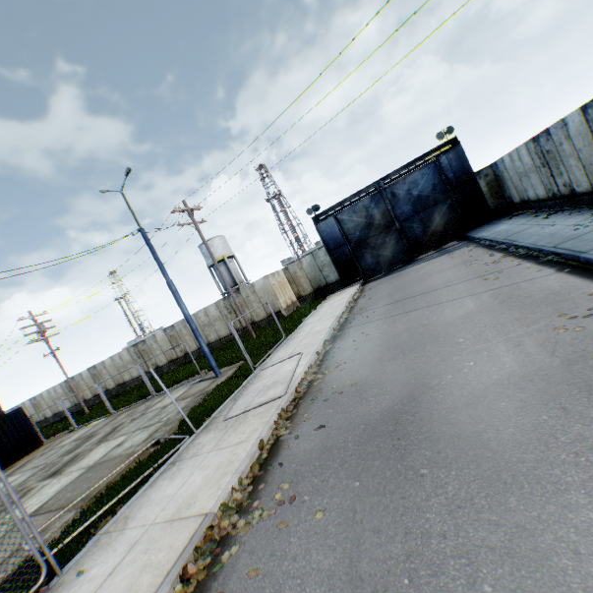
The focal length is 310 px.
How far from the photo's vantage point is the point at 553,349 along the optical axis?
16.5 feet

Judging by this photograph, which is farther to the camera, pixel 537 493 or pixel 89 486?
pixel 89 486

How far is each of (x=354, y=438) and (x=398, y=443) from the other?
34.3 inches

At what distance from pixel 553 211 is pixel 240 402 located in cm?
1581

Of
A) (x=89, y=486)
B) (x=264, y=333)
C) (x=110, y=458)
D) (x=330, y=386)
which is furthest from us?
(x=264, y=333)

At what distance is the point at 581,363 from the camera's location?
443 centimetres

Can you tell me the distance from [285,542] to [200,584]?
1.19 metres

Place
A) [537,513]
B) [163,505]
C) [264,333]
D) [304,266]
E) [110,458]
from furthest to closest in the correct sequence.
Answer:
[304,266]
[264,333]
[110,458]
[163,505]
[537,513]

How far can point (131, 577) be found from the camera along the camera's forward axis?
434 cm

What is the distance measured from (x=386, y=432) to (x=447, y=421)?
95cm

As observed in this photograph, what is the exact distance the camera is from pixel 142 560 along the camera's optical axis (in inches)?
181

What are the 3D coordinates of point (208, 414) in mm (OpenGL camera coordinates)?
(-2817, -3806, -10123)

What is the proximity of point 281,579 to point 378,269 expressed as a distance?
2224cm

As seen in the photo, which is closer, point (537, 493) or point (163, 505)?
point (537, 493)

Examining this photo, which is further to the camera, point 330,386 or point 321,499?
point 330,386

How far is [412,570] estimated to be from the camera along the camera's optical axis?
9.51 feet

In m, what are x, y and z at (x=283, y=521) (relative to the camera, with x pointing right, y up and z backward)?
(-0.17, -3.05, -4.26)

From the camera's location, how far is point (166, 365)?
2819 cm

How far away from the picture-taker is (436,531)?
3.14m

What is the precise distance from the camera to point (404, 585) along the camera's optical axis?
2814 millimetres

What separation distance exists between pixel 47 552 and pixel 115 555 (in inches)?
48.4

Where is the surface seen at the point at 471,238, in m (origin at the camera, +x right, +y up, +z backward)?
(10.85, 3.58, -19.53)

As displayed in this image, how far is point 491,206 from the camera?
2088 centimetres
